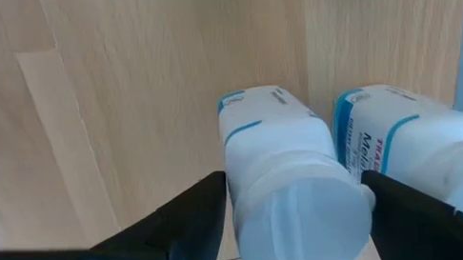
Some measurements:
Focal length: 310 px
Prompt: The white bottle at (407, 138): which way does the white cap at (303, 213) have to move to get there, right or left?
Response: right

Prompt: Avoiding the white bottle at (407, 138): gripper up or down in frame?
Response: down

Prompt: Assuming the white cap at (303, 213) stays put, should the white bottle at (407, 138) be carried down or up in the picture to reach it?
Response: down

